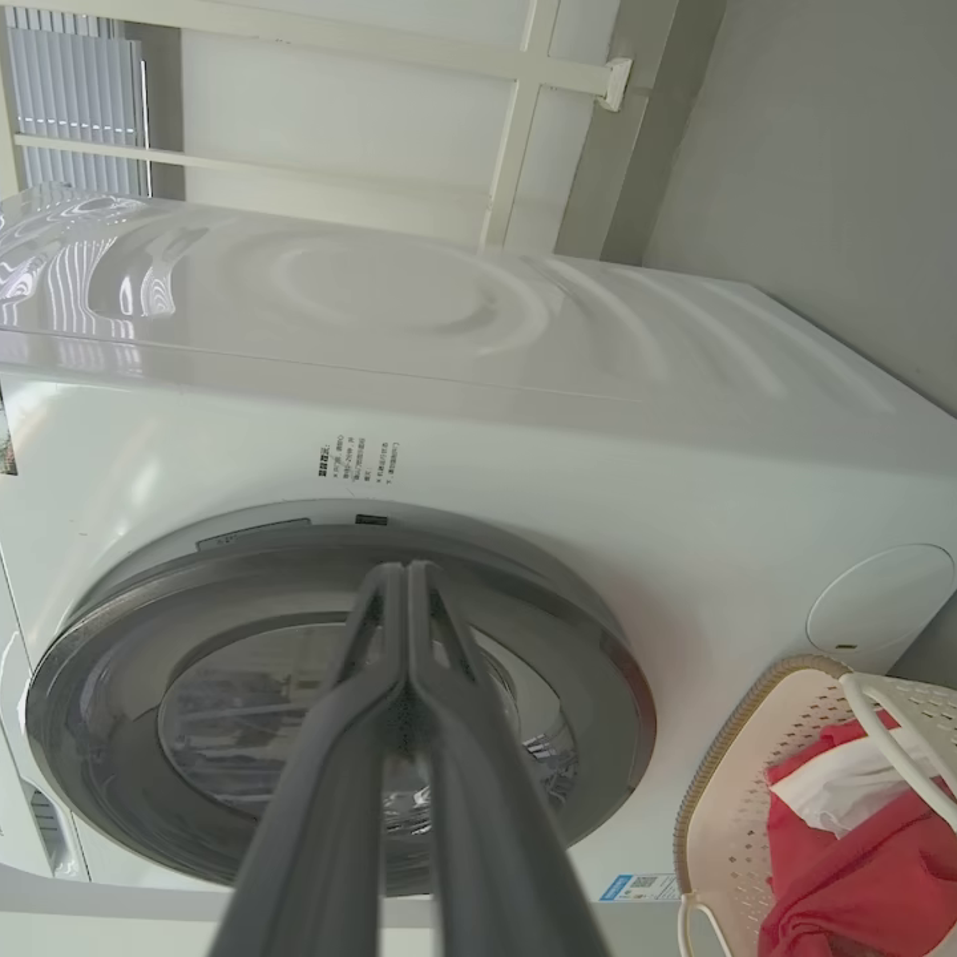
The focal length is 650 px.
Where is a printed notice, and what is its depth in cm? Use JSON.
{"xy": [354, 460], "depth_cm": 40.3}
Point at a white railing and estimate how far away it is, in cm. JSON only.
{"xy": [525, 64], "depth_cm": 106.2}
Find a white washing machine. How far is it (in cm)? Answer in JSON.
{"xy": [153, 407], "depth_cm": 38.1}
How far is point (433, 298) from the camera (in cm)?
55.3
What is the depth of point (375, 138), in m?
1.194
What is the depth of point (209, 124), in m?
1.181
